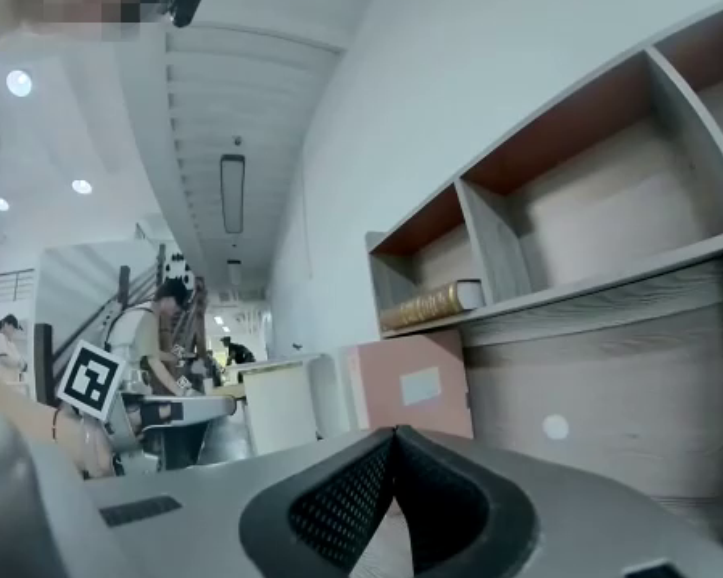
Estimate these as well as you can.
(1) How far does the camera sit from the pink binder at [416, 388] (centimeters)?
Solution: 41 centimeters
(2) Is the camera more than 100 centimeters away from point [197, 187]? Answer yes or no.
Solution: yes
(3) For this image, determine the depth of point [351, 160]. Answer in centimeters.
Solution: 105 centimeters
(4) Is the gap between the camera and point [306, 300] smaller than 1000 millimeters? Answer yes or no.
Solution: no
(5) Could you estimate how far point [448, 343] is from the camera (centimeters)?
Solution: 46 centimeters
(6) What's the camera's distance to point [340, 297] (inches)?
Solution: 47 inches
